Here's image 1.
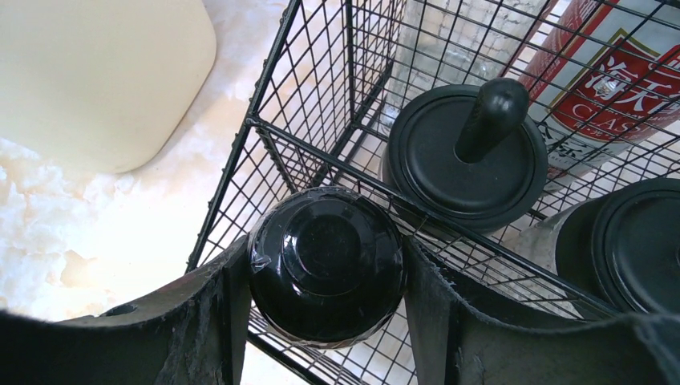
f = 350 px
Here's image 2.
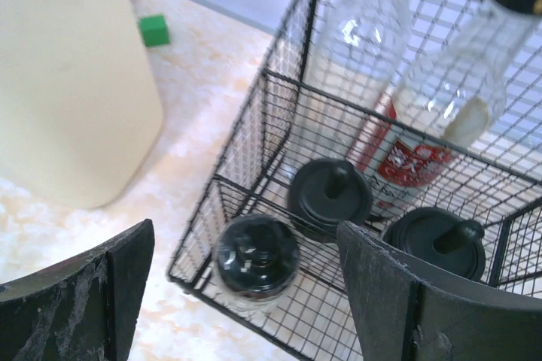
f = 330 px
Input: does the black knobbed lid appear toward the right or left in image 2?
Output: Right.
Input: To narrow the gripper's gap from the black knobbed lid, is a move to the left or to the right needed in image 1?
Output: Right.
